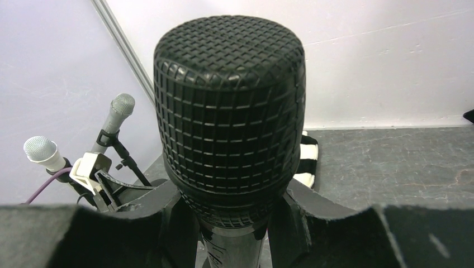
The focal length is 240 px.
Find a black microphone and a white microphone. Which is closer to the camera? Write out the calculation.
Black microphone: pixel (229, 61), depth ≈ 5.2 cm
White microphone: pixel (40, 148), depth ≈ 44.7 cm
Compare the depths: 5.2 < 44.7
Closer: black microphone
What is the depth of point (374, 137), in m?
0.58
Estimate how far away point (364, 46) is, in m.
0.54
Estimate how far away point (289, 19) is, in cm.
58.2
